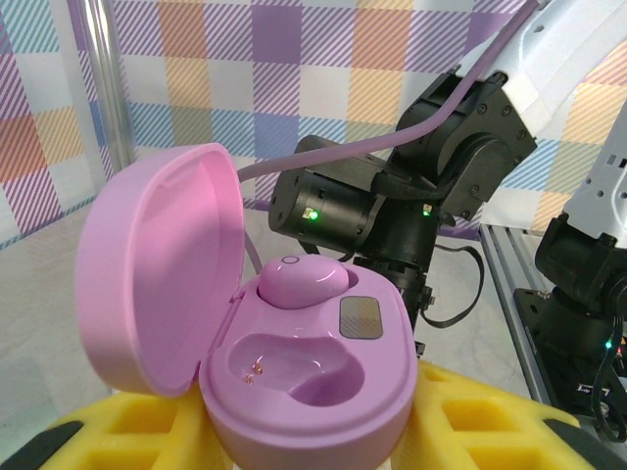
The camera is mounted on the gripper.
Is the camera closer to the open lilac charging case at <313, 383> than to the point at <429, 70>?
yes
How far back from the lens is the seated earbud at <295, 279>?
~0.083 m
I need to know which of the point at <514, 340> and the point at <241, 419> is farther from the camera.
the point at <514, 340>
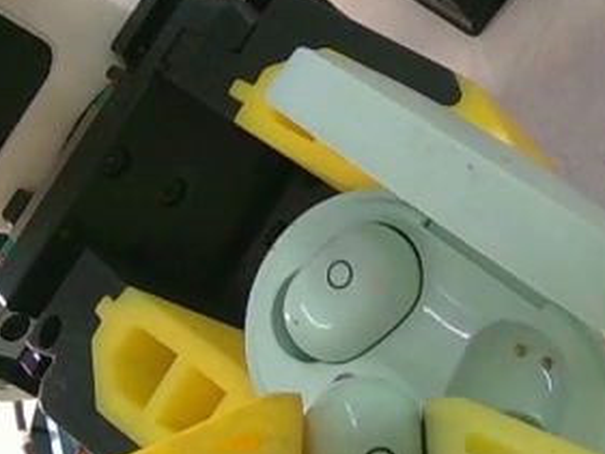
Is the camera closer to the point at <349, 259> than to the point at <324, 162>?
yes
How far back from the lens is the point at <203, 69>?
~0.150 m
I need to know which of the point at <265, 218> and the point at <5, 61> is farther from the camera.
the point at <265, 218>
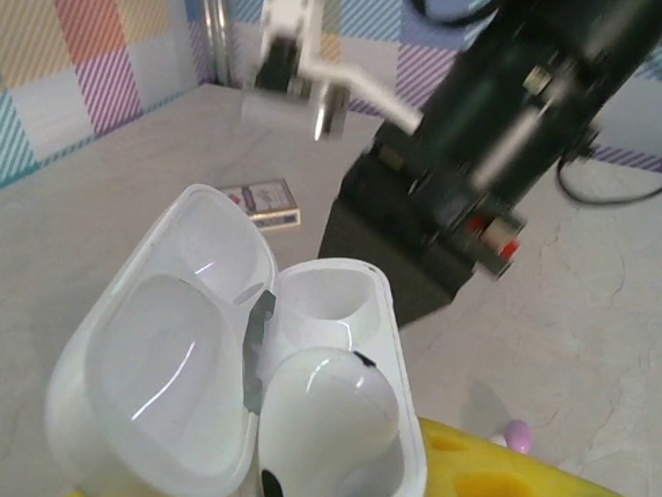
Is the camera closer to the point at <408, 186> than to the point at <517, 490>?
no
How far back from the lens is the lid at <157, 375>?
~0.053 m
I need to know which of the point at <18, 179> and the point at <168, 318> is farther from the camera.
the point at <18, 179>
